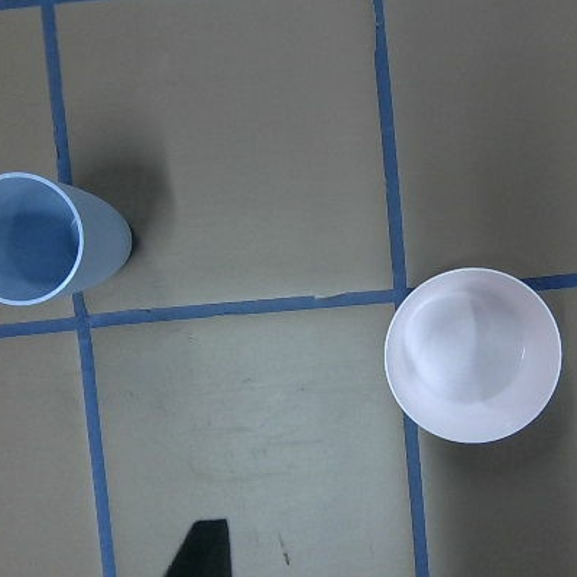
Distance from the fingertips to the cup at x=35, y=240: 16.2 inches.
